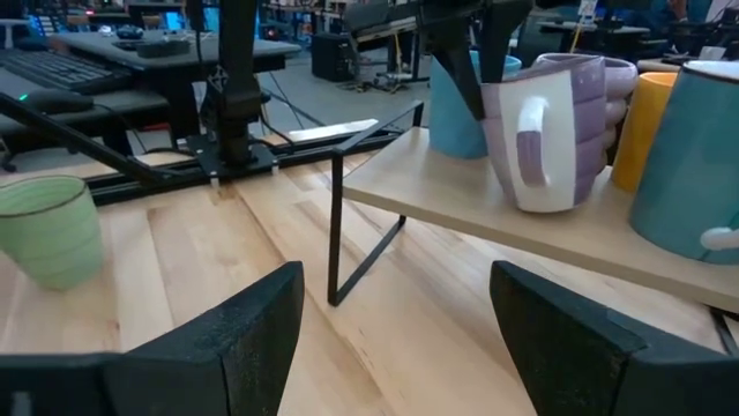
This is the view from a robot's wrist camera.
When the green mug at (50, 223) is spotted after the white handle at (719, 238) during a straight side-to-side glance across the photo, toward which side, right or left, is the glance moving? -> left
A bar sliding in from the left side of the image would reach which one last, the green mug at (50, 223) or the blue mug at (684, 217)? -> the blue mug
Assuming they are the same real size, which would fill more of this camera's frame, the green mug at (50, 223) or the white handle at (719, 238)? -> the white handle
